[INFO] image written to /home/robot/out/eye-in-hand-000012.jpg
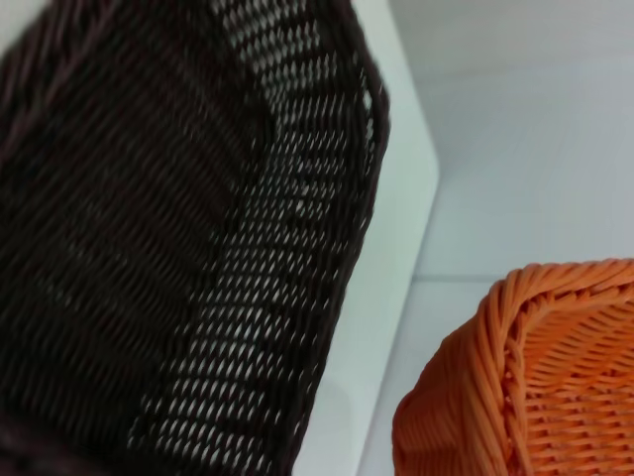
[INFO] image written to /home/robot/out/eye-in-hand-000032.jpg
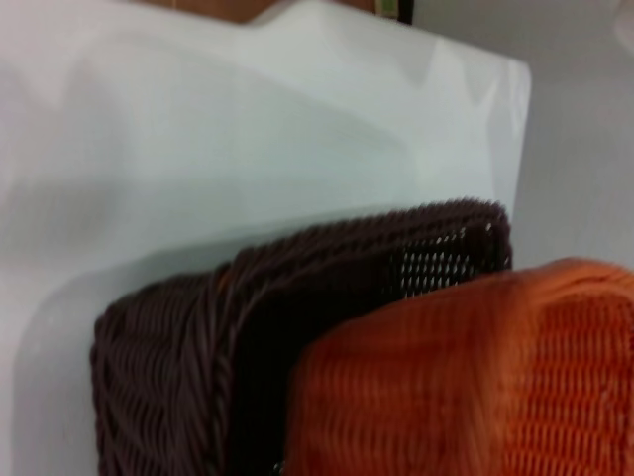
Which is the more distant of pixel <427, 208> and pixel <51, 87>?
pixel <427, 208>
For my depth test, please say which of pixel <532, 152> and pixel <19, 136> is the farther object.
pixel <532, 152>
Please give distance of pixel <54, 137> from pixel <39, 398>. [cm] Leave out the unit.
11.0
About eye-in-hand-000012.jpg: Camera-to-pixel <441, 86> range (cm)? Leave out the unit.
93.9
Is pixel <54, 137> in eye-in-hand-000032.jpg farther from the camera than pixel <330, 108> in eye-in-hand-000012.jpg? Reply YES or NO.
NO
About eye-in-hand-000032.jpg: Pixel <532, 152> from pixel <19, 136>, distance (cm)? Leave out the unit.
141.0
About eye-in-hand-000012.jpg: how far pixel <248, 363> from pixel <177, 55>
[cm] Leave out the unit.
18.0
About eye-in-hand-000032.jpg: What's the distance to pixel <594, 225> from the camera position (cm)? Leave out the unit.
139.9
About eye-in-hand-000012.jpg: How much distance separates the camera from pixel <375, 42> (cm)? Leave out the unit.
61.6
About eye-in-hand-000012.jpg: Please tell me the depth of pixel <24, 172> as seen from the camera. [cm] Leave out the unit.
26.5
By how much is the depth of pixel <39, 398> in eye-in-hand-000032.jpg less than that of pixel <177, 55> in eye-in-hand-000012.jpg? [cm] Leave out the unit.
9.2
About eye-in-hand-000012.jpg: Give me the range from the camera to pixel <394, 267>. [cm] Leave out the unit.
66.5
